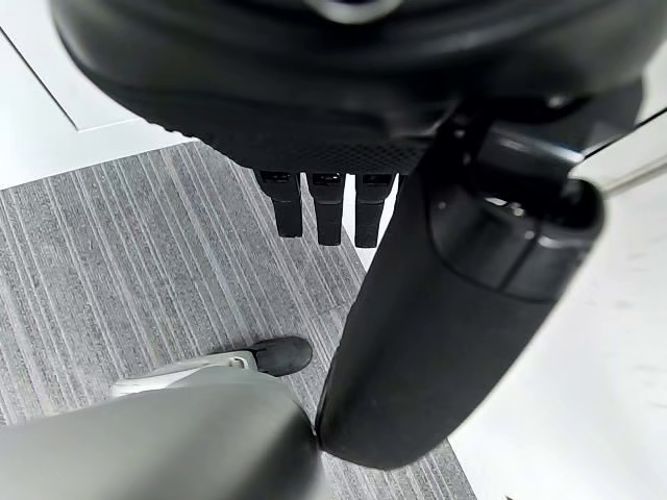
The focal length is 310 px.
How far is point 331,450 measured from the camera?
2.66 inches

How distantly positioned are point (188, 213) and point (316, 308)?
315 mm

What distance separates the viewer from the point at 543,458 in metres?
0.40

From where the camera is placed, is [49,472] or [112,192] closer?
[49,472]

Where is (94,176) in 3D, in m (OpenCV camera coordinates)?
(-0.479, -0.168, 0.581)

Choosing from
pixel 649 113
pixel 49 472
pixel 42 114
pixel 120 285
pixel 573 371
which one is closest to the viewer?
pixel 49 472

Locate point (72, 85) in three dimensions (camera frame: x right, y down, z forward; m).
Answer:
(-0.389, -0.252, 0.428)

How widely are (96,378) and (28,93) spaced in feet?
1.42

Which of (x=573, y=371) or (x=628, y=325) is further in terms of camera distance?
(x=573, y=371)

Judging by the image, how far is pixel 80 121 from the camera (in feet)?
1.59

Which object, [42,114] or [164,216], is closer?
[42,114]

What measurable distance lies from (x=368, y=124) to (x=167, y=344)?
2.004ft

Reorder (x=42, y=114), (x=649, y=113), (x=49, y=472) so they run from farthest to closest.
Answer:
(x=42, y=114), (x=649, y=113), (x=49, y=472)

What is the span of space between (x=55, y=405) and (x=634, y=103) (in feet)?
2.38

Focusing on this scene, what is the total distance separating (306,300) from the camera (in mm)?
624

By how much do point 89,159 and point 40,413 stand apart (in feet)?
1.42

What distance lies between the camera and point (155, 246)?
1.900 feet

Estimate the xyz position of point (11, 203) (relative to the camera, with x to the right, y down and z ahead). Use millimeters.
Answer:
(-595, -109, 534)

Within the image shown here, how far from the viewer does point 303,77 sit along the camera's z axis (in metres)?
0.04

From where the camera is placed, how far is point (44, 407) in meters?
0.48

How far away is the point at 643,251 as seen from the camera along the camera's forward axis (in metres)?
0.22

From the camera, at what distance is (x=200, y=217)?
2.009 ft

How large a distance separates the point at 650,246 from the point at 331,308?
494mm
